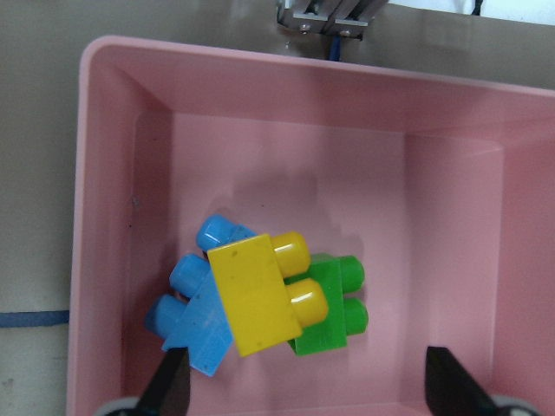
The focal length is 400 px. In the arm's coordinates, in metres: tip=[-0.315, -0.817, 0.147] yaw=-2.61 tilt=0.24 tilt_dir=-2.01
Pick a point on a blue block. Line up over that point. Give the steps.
Blue block: at (195, 324)
Going straight down, the gripper lands at: (275, 309)
Offset right in the image ≈ -0.047 m
Offset up in the image ≈ -0.014 m
Image right, in the arm's axes = (cos(yaw), sin(yaw)) = (cos(-2.61), sin(-2.61)) = (-0.862, -0.507)
Image up, in the arm's axes = (-sin(yaw), cos(yaw)) = (0.507, -0.862)
Move = offset right × image right + offset up × image up = -0.047 × (-0.862, -0.507) + (-0.014) × (0.507, -0.862) = (0.033, 0.036) m
Target = tip + move = (-0.315, -0.817) + (0.033, 0.036) = (-0.282, -0.781) m
Length of the move = √(0.033² + 0.036²) = 0.049 m
Already lined up (within 0.02 m)? 0.049 ≥ 0.02, so no
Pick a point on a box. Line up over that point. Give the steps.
Box: at (417, 173)
Going straight down, the gripper lands at: (275, 309)
Offset right in the image ≈ 0.132 m
Offset up in the image ≈ 0.088 m
Image right, in the arm's axes = (cos(yaw), sin(yaw)) = (cos(-2.61), sin(-2.61)) = (-0.862, -0.507)
Image up, in the arm's axes = (-sin(yaw), cos(yaw)) = (0.507, -0.862)
Move = offset right × image right + offset up × image up = 0.132 × (-0.862, -0.507) + 0.088 × (0.507, -0.862) = (-0.069, -0.143) m
Target = tip + move = (-0.315, -0.817) + (-0.069, -0.143) = (-0.384, -0.960) m
Length of the move = √((-0.069)² + (-0.143)²) = 0.159 m
Already lined up (within 0.02 m)? 0.159 ≥ 0.02, so no
